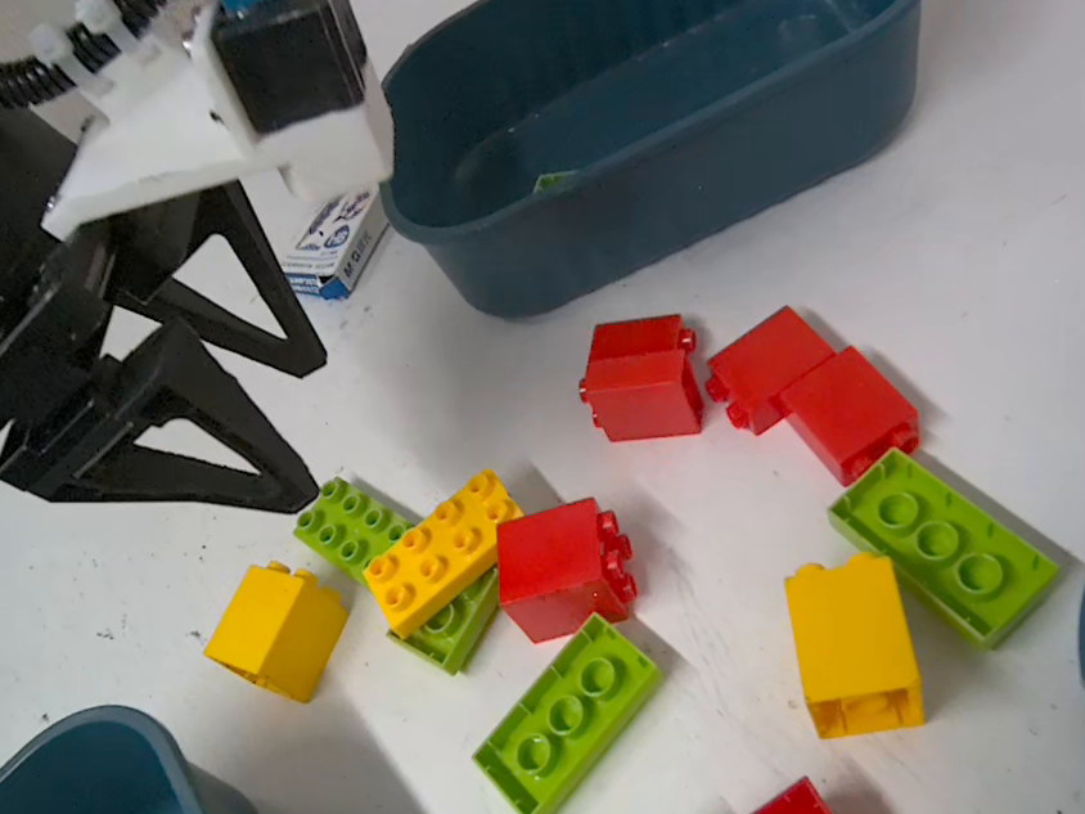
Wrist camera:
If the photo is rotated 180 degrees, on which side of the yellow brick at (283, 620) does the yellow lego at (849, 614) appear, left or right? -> left
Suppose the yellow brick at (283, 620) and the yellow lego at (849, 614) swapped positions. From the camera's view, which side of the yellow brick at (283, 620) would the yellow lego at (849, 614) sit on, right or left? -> left
